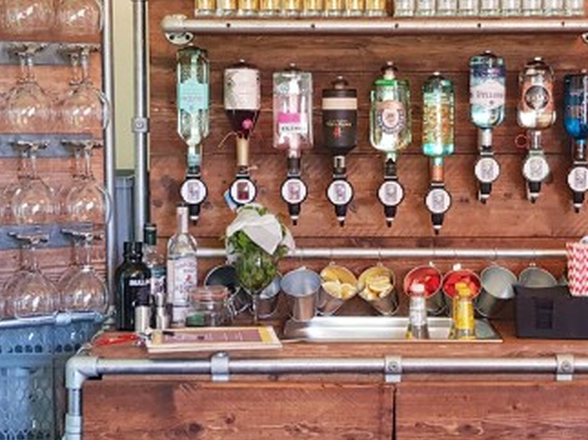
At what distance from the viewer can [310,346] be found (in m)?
2.74

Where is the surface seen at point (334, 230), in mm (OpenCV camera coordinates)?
(111, 28, 3134)

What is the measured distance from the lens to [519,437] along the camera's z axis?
8.46 ft

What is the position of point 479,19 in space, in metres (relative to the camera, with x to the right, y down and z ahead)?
(0.47, -0.51, 2.83)

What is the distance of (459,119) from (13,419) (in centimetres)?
144

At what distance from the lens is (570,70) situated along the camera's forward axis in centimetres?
304

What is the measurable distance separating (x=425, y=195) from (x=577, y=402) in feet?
2.58

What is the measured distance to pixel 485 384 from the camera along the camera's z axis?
2.60 meters

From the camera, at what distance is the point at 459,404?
2591mm

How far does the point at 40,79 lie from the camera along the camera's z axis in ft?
9.96

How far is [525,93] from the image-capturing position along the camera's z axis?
9.67ft

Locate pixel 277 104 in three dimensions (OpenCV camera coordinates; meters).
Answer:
(-0.04, -0.30, 3.00)

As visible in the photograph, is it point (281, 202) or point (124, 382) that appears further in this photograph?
point (281, 202)

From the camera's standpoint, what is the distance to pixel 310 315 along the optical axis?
121 inches

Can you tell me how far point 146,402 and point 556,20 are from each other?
1.36 metres

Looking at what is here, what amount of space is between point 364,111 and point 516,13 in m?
0.50

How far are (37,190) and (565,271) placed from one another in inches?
56.0

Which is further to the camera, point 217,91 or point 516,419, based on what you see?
point 217,91

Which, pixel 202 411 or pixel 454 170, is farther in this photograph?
pixel 454 170

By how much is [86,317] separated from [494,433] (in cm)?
112

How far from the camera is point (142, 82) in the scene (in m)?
3.06
